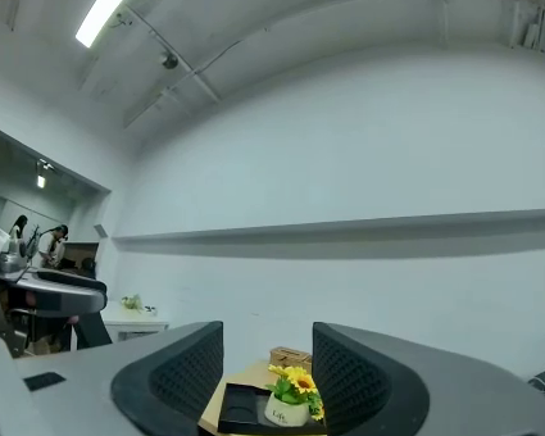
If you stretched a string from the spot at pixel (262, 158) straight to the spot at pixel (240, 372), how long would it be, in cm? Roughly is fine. Around 126 cm
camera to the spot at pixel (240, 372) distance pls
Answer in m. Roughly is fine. Around 0.72 m
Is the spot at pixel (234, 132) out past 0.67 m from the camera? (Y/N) Y
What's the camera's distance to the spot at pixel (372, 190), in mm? Around 878 mm
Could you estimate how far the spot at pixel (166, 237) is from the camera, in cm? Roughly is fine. Around 167 cm
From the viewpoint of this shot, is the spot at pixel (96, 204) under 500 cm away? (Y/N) Y
